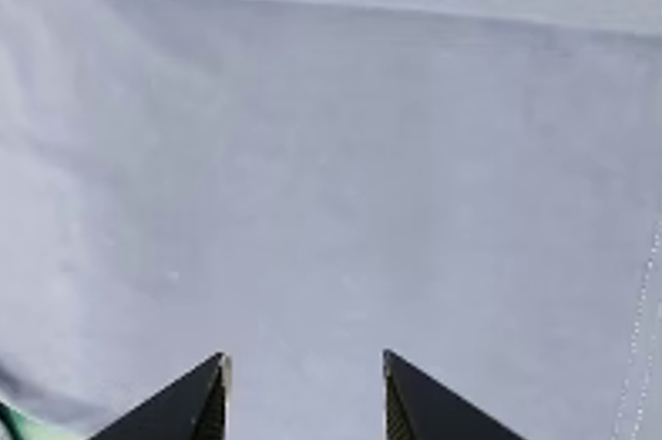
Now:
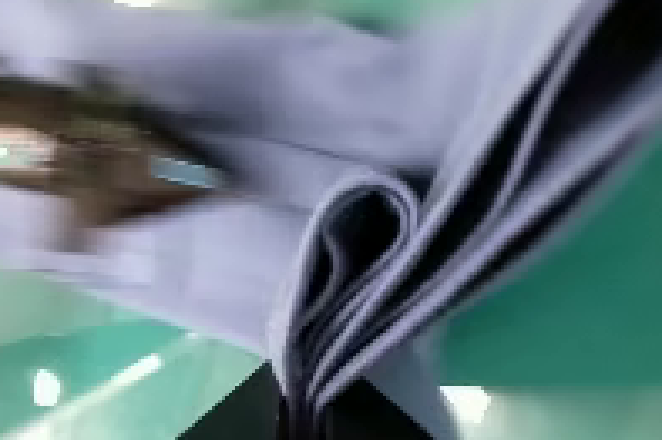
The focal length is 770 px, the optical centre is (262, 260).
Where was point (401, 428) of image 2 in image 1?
on the gripper
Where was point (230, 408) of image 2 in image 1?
on the gripper
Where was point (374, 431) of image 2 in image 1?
on the gripper
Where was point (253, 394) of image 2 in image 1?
on the gripper
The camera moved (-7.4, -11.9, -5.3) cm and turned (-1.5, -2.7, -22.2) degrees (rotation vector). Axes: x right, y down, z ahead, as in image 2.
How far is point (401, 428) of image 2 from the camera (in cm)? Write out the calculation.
In image 1: it moves with the camera, so can't triangulate
Depth by eye ≈ 12.5 cm
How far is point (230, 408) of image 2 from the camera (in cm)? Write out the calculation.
In image 1: it moves with the camera, so can't triangulate
Depth by eye ≈ 13.5 cm
